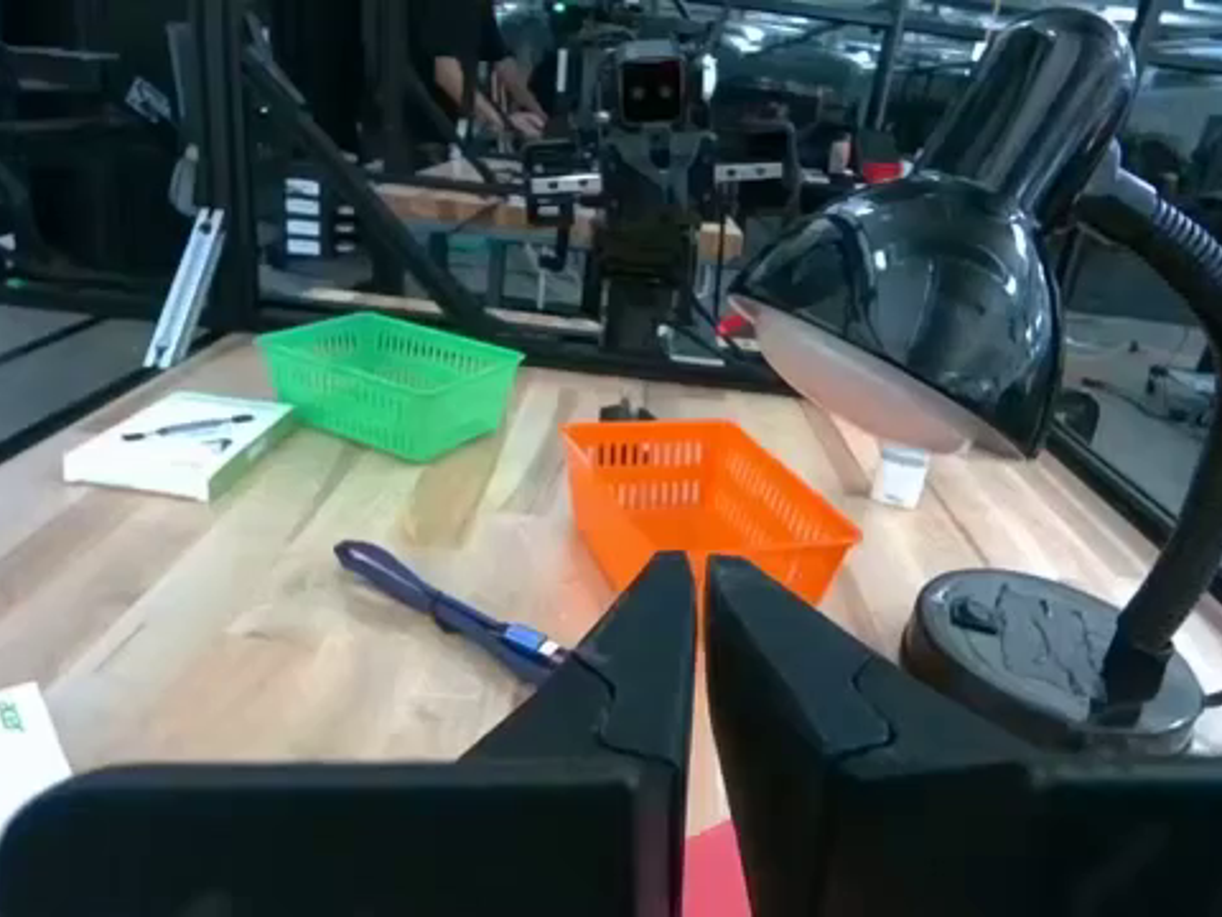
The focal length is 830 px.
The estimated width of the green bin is 17 centimetres.
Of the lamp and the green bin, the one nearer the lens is the lamp.
